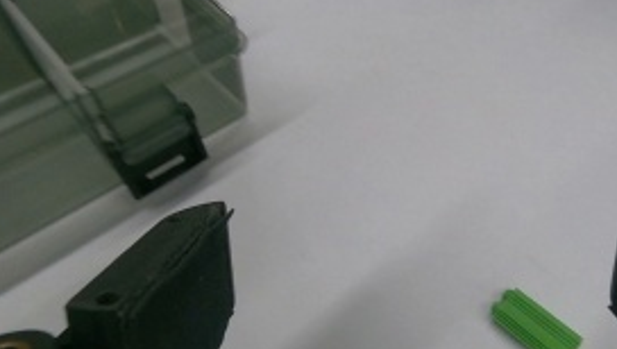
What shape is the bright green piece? It is a short, oblong piece with ridges along its length.
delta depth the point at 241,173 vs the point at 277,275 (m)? It's 0.023 meters farther away.
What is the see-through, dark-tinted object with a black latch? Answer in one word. Box
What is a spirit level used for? It is used to check whether a surface is level or upright.
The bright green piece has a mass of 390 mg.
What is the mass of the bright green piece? 390 mg
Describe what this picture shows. A see-through, dark-tinted box with a black latch and a small ridged green piece sit on a white surface, with black gripper parts at the edges of the view.
